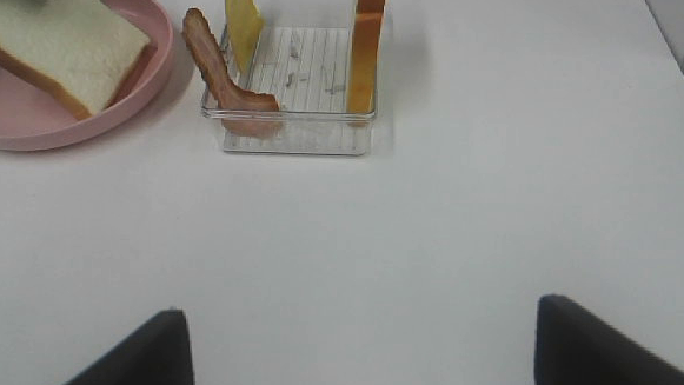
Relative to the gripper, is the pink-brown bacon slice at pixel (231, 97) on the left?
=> Yep.
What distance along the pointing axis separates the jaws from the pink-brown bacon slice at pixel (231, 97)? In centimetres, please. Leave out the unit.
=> 34.7
